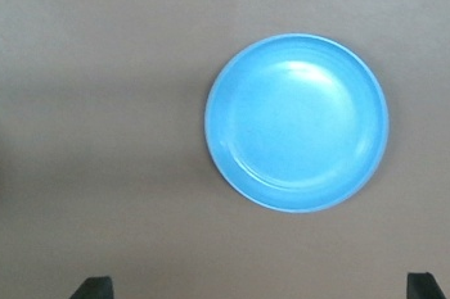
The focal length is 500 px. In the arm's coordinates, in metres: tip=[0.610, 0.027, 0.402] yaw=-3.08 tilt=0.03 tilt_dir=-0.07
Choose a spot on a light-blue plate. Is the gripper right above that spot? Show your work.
Light-blue plate: pixel (297, 109)
Where the gripper would land: (289, 115)
Offset right in the picture ~ 0.008 m
Offset up in the picture ~ 0.007 m
Picture right, in the arm's axes = (cos(yaw), sin(yaw)) = (cos(-3.08), sin(-3.08)) = (-0.998, -0.062)
Picture up, in the arm's axes = (-sin(yaw), cos(yaw)) = (0.062, -0.998)
Move = offset right * picture right + offset up * picture up = 0.008 * (-0.998, -0.062) + 0.007 * (0.062, -0.998) = (-0.008, -0.007) m
Goal = tip + move = (0.610, 0.027) + (-0.008, -0.007) = (0.602, 0.020) m
Distance to move = sqrt((-0.008)**2 + (-0.007)**2) = 0.011 m
Lined up (within 0.02 m)? 0.011 < 0.02, so yes
